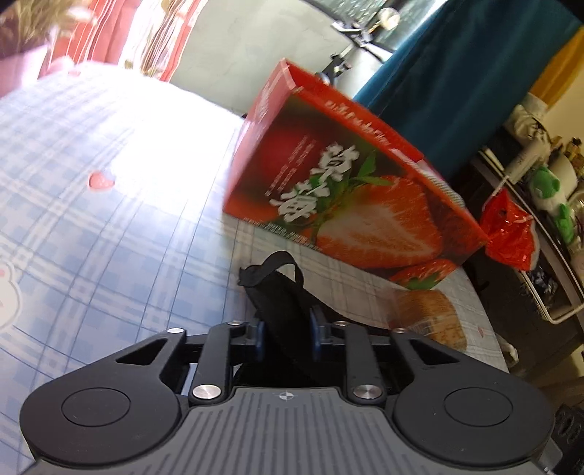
1. is point 317,56 closer than 4 m to the camera
yes
2. Tell me how far into the scene point 112,360 sits, measured from the camera.
Its depth is about 0.065 m.
3. Between point 429,382 and point 150,138, which is nearer the lens?
I'd say point 429,382.
4. Calculate the distance from point 352,49 to point 317,56.
Approximately 0.414 m.
5. What depth would a depth sensor at the camera report for point 162,321?
It's 0.150 m away.
6. Please tell me the depth of point 307,25 as seen from the camera.
1.477 m.
7. Report the depth value at point 352,49.
Approximately 1.351 m.
